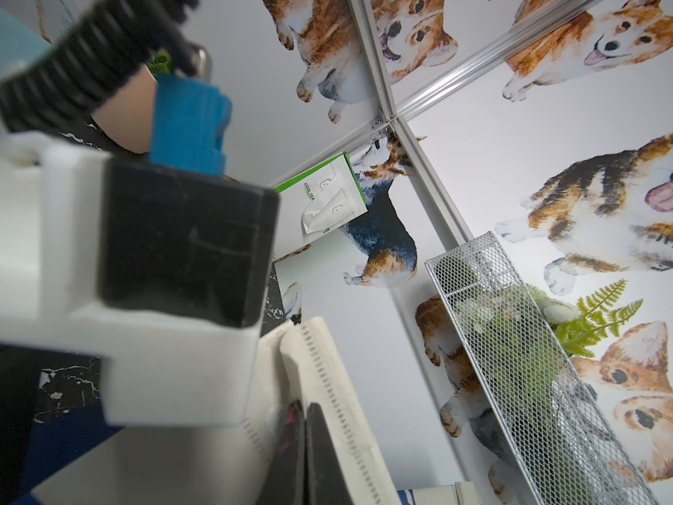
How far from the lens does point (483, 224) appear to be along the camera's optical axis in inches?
23.63

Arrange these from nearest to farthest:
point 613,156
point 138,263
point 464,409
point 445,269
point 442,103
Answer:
point 138,263 → point 445,269 → point 464,409 → point 613,156 → point 442,103

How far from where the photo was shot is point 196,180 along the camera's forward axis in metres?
0.058

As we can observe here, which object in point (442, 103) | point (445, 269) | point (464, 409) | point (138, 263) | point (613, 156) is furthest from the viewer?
point (442, 103)

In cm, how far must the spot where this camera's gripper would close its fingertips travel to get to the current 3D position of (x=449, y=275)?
42.1

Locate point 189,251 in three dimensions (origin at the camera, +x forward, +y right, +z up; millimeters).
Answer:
(58, -32, 0)

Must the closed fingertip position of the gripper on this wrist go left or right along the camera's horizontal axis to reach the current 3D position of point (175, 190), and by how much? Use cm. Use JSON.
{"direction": "left", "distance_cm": 2.4}

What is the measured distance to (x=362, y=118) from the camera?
2.333 ft

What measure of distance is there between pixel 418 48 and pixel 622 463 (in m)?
0.732

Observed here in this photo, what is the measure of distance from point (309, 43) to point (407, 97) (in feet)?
0.954

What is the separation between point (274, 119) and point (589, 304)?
62.0 centimetres

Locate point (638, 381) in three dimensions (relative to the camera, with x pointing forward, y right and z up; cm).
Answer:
(46.3, 43.9, -17.7)

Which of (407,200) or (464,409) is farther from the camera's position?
(407,200)

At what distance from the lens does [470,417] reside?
514mm

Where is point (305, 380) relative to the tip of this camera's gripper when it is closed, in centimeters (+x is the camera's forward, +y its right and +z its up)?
(0.3, -0.2, 1.0)

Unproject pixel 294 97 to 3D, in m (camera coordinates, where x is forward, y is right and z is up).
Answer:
(0.601, -0.093, 0.308)

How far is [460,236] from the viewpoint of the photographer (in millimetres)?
581

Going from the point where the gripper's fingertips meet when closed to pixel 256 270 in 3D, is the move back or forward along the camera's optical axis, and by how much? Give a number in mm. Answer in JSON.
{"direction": "back", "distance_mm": 31}

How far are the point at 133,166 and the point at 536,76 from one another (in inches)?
32.36

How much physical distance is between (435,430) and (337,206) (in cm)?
42.4

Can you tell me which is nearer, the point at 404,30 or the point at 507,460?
the point at 507,460

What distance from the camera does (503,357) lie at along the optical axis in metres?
0.415

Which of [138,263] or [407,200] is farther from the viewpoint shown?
[407,200]

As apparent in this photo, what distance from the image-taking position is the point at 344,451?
71mm

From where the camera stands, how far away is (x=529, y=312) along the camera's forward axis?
416 millimetres

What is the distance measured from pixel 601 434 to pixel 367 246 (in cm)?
45.7

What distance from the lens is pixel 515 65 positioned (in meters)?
0.674
